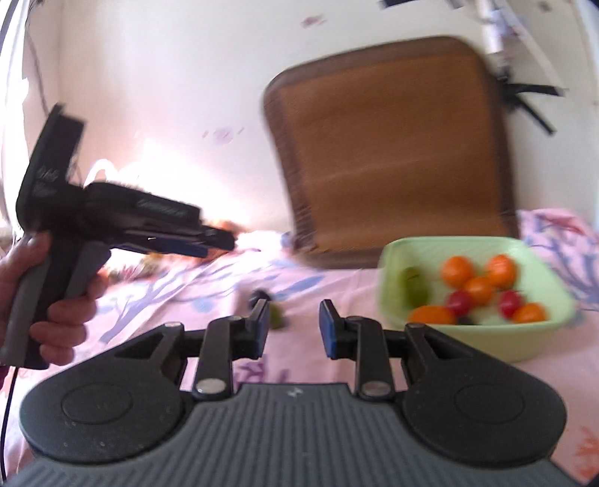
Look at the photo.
Depth comparison between pixel (68,272) and the green fruit at (414,286): which is farther? Answer in a sentence.
=> The farther one is the green fruit at (414,286).
How much more distant from the viewpoint is pixel (346,32) than pixel (387,406) in millimetres? Tell me briefly.
=> 298 mm more distance.
What's the as-the-crow-flies distance from the green fruit at (414,286) to pixel (68,272) in millimetres? Tell me briefly.
=> Estimated: 309 mm.
What distance separates pixel (387,406) from pixel (314,9) in millimetres? Answer in a sentence.
=> They're about 510 mm apart.
